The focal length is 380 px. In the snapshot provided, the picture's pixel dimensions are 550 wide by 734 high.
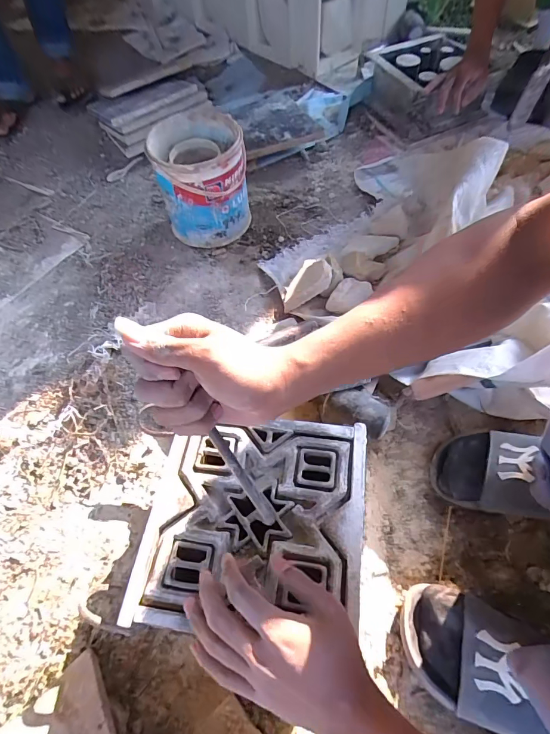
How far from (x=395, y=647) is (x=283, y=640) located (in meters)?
0.238

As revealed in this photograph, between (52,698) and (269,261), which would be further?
(269,261)

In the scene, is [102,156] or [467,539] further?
[102,156]

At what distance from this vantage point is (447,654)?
0.425m

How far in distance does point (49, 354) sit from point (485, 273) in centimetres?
70.4

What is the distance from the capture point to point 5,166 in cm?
101.4

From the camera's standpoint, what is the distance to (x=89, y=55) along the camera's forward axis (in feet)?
3.604

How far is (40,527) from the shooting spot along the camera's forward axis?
548mm

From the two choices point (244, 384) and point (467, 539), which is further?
point (467, 539)

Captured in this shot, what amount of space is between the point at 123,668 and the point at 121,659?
10mm

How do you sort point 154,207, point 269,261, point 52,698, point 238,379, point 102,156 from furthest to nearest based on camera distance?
point 102,156 → point 154,207 → point 269,261 → point 52,698 → point 238,379

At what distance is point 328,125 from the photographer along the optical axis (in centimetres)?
101.0

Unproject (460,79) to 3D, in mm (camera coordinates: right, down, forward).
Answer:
(439, -680, 902)

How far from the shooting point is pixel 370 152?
955mm

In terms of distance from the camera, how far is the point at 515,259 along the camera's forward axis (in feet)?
0.953

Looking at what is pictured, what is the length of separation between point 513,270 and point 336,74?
1097 mm

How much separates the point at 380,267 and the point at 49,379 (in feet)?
2.058

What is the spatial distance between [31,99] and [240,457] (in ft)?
4.194

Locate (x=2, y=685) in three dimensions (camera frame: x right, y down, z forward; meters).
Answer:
(-0.326, 0.381, 0.457)

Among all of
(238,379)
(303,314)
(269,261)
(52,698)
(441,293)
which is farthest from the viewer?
(269,261)

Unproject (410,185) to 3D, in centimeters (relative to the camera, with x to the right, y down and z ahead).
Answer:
(32.3, -43.1, 90.8)

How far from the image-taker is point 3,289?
0.801 meters

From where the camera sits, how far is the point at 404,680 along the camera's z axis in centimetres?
43.8
